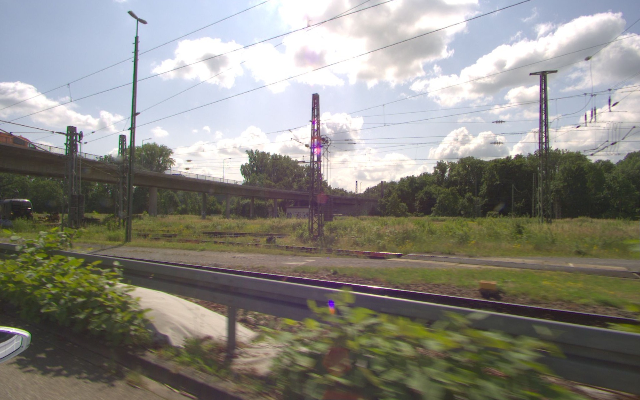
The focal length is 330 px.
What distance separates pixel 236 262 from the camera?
36.1ft

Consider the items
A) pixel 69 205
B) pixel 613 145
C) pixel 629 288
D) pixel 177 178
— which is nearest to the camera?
pixel 629 288

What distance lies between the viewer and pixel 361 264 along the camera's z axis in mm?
10895

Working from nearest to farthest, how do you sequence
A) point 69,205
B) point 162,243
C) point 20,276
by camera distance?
point 20,276 → point 162,243 → point 69,205

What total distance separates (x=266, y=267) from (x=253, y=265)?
48cm

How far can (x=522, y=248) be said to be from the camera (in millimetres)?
15188

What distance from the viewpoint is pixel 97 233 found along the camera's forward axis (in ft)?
68.7

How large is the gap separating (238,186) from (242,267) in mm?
71440

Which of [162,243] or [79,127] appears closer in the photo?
[162,243]

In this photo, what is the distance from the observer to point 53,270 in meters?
3.95

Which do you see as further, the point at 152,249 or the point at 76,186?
the point at 76,186

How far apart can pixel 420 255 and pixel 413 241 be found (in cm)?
378

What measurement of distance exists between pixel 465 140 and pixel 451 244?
11.3 meters

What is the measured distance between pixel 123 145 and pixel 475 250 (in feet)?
106

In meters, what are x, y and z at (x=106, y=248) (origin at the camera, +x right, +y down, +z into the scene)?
(-9.71, 1.87, 14.83)

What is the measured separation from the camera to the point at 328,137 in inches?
823

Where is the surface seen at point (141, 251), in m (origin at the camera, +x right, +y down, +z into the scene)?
(-7.61, 1.85, 13.95)

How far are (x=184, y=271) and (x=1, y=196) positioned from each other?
185ft

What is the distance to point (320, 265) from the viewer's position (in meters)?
10.3

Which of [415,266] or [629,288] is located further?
[415,266]

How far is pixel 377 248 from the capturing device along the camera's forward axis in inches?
648

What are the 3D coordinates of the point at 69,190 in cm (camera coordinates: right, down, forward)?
(-1587, -94, 2073)

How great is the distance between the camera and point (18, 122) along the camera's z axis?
18607 mm
